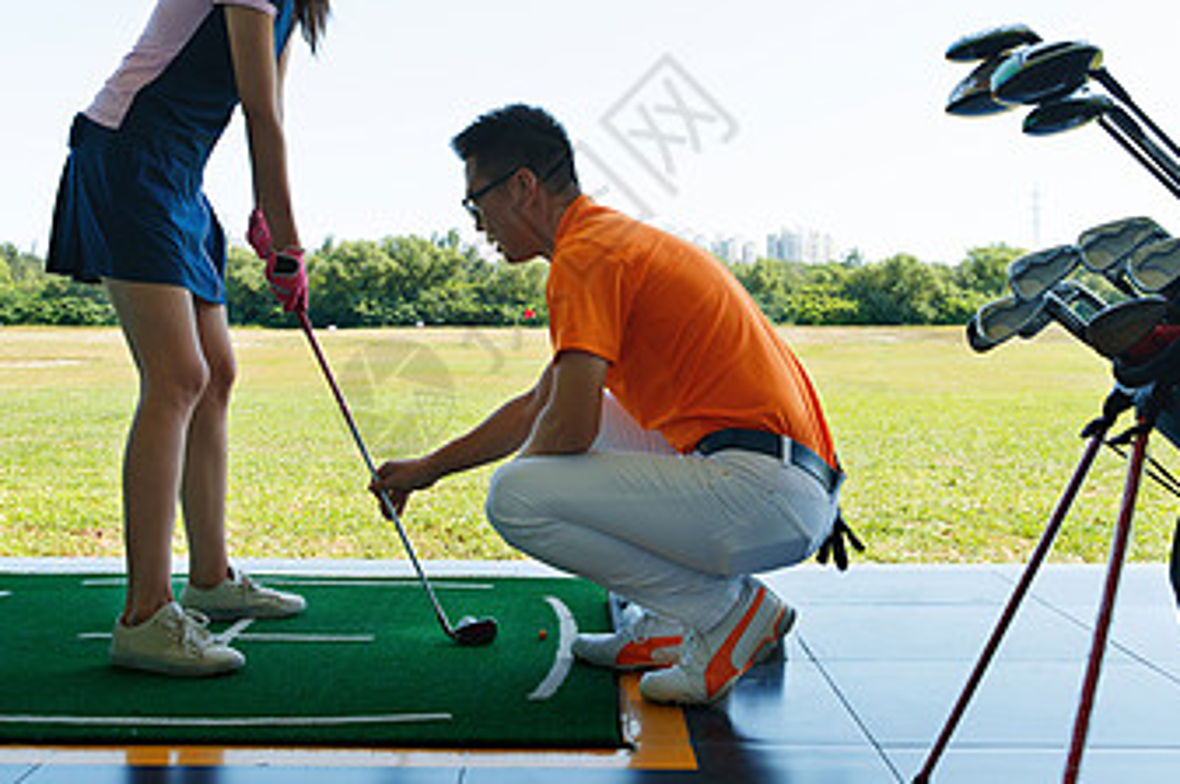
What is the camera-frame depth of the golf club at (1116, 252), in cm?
144.8
